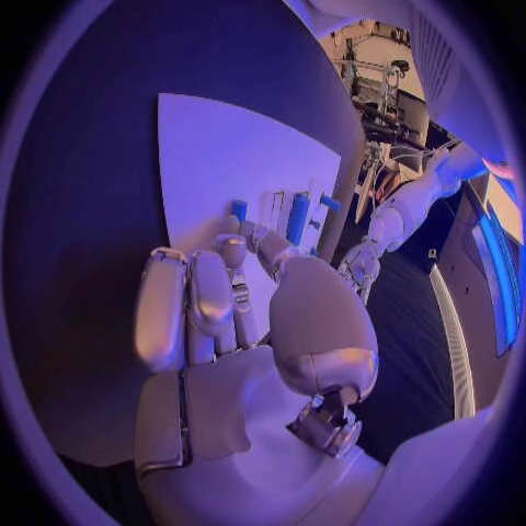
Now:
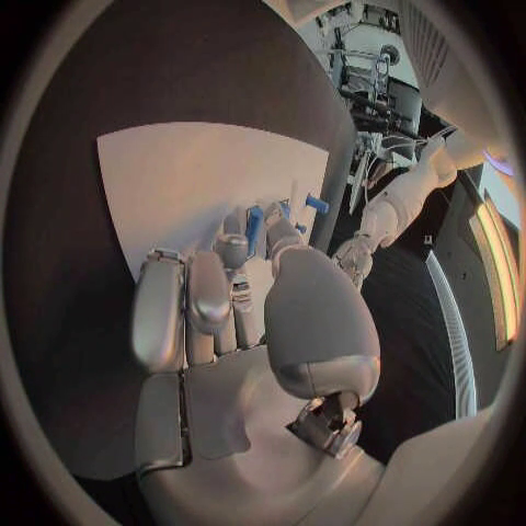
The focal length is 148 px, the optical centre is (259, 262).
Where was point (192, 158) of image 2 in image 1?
[233, 136]
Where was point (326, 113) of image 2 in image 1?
[340, 119]
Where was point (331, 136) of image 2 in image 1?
[343, 142]
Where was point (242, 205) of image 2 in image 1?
[268, 190]
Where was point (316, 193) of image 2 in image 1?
[329, 192]
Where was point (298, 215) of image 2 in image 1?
[313, 211]
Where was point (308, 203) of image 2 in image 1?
[322, 201]
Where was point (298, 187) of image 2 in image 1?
[314, 185]
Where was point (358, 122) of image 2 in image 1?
[368, 132]
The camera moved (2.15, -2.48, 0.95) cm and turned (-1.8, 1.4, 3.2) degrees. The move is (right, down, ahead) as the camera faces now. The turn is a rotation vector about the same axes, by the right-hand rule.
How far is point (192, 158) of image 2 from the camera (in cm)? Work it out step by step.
Same point in image 1: (233, 136)
Lens distortion: too large to triangulate
Depth by eye ≈ 9.7 cm
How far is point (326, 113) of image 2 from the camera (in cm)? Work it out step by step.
Same point in image 1: (340, 119)
Lens distortion: too large to triangulate
Depth by eye ≈ 22.7 cm
